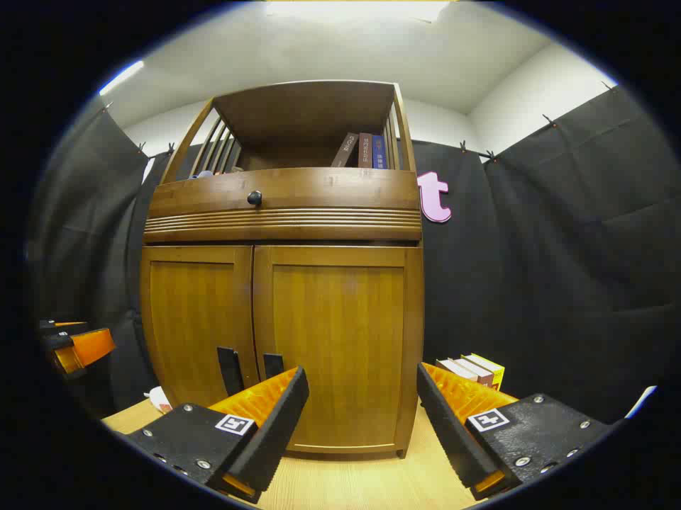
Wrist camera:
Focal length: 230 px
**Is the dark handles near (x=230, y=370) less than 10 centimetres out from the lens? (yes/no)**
No

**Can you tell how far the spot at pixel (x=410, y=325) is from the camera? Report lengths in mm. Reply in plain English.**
From where the picture was taken, the spot at pixel (x=410, y=325) is about 354 millimetres away.

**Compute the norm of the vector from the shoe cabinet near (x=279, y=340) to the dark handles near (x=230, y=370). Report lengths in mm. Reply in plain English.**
In the real scene, the shoe cabinet near (x=279, y=340) and the dark handles near (x=230, y=370) are separated by 116 millimetres, point to point.

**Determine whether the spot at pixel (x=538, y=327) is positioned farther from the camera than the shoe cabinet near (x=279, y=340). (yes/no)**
Yes

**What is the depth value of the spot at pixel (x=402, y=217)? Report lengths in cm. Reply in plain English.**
The camera sees the spot at pixel (x=402, y=217) at a depth of 39.5 centimetres.

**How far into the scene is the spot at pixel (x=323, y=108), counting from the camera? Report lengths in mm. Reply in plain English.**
From the viewpoint of this photo, the spot at pixel (x=323, y=108) is 646 millimetres away.

